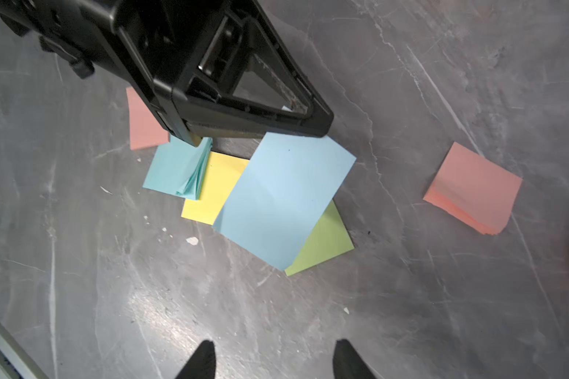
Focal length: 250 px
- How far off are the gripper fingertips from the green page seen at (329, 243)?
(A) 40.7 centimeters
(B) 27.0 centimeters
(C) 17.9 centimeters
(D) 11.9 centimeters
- (C) 17.9 centimeters
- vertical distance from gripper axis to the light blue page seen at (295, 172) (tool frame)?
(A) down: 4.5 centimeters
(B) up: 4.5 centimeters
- (B) up: 4.5 centimeters
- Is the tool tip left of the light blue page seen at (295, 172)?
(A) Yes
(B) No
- (A) Yes
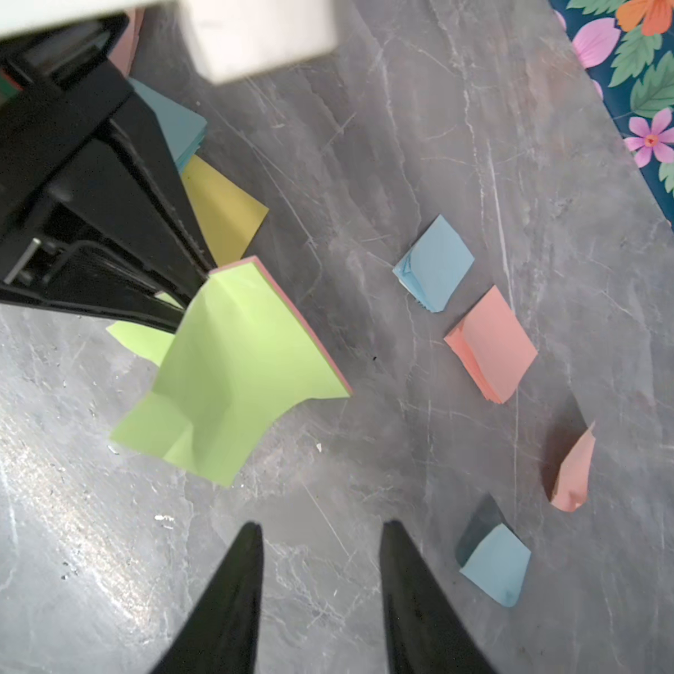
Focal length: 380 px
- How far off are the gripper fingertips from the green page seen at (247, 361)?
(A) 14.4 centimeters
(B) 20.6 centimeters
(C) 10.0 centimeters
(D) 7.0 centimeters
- (D) 7.0 centimeters
